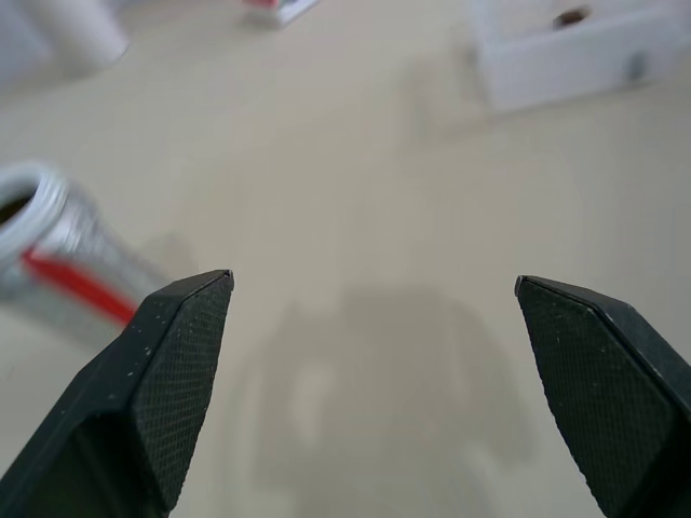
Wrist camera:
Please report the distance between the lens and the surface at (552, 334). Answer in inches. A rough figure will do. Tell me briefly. 3 inches from the camera.
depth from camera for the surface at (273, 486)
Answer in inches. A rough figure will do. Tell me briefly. 7 inches, roughly.
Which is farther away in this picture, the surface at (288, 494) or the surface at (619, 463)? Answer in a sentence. The surface at (288, 494) is farther.
